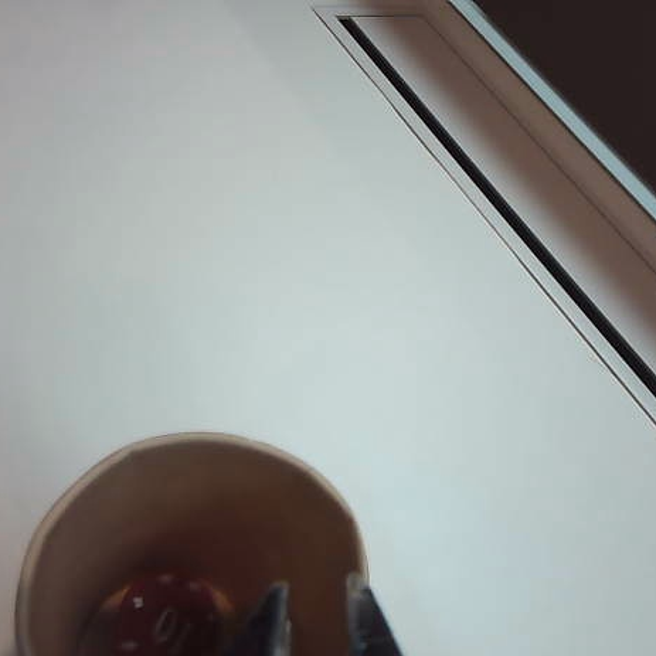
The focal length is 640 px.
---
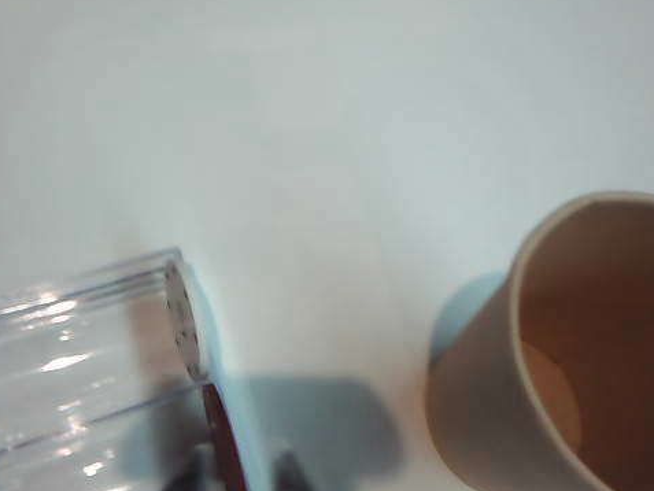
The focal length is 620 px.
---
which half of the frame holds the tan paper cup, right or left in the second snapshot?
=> Right.
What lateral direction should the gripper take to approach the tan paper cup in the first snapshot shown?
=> Left.
